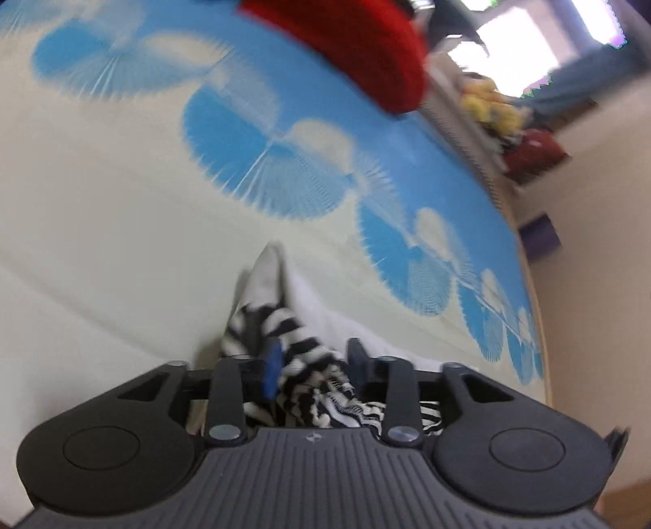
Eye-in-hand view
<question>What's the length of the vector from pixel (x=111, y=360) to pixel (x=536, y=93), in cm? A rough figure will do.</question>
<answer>215 cm.</answer>
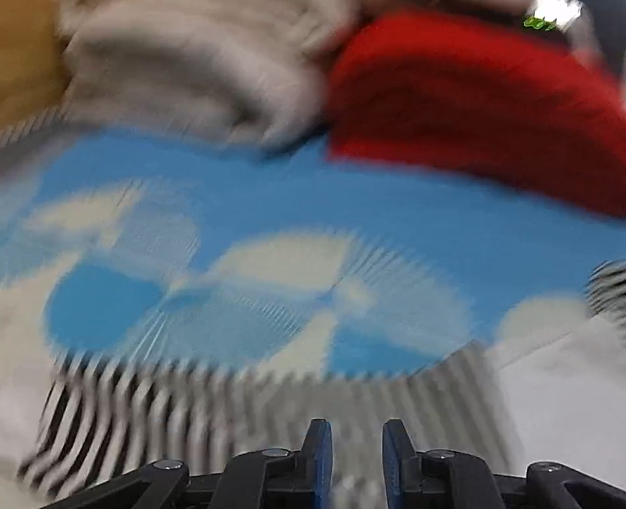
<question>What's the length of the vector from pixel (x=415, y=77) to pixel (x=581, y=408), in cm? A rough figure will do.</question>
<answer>51 cm.</answer>
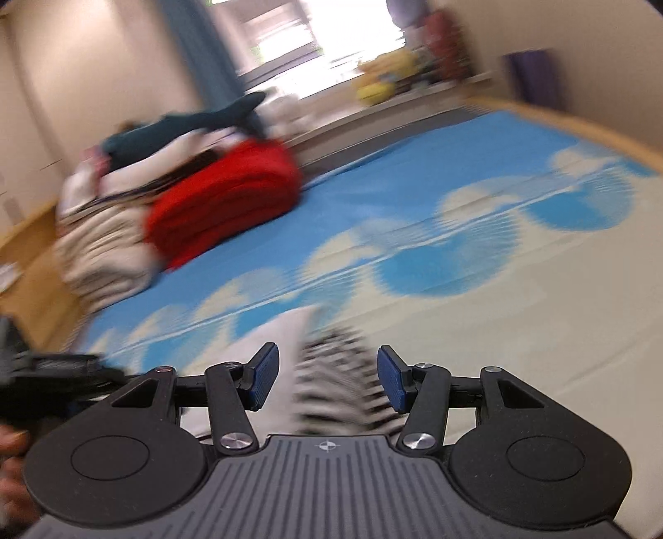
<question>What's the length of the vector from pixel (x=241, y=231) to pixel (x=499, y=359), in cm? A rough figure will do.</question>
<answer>89 cm.</answer>
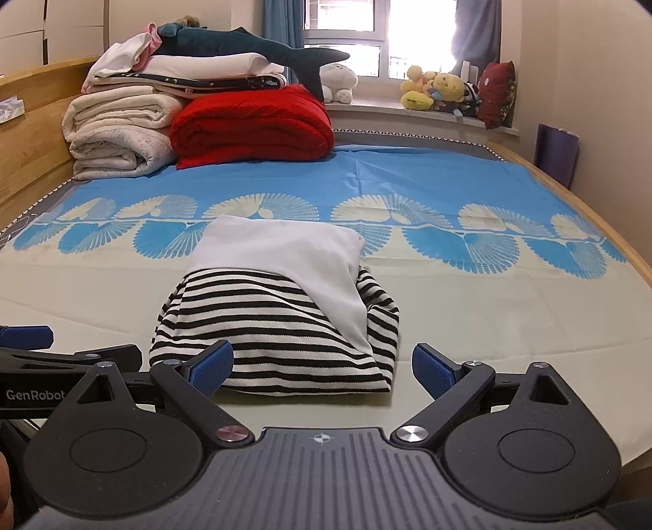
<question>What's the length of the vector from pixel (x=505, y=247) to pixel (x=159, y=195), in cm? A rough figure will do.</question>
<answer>89 cm.</answer>
